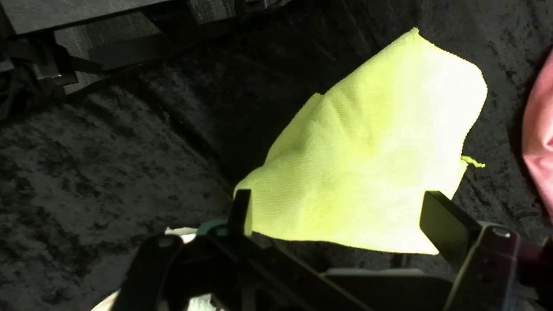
From the viewpoint of this photo, the spot at x=99, y=43 is 101.9 cm away.
The segment joining the yellow cloth at x=367, y=147 and the spot at x=245, y=90 has a length of 10.1 cm.
Measured from the camera, the yellow cloth at x=367, y=147 is 23.1 cm away.
The distance of the spot at x=528, y=256 from the spot at x=380, y=112 is about 14.0 cm.
